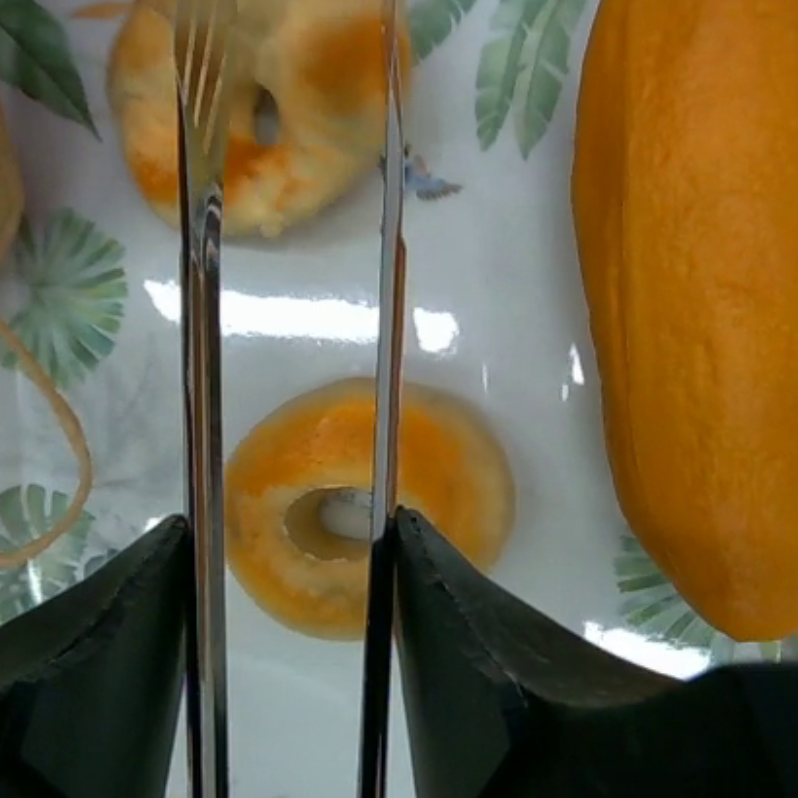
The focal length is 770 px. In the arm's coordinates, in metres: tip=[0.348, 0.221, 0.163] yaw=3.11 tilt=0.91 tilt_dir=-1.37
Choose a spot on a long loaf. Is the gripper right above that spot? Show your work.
Long loaf: at (717, 269)
Where the gripper would land: (383, 493)
Error right in the picture ≈ 0.089 m
Error up in the picture ≈ 0.059 m
Picture right, in the arm's axes = (cos(yaw), sin(yaw)) = (cos(3.11), sin(3.11)) = (-1.000, 0.032)
Picture up, in the arm's axes = (-sin(yaw), cos(yaw)) = (-0.032, -1.000)
Move = error right × picture right + error up × picture up = 0.089 × (-1.000, 0.032) + 0.059 × (-0.032, -1.000) = (-0.091, -0.056) m
New position = tip + move = (0.348, 0.221) + (-0.091, -0.056) = (0.257, 0.165) m
Length of the move = √((-0.091)² + (-0.056)²) = 0.107 m
Lined up (within 0.02 m)? 0.107 ≥ 0.02, so no
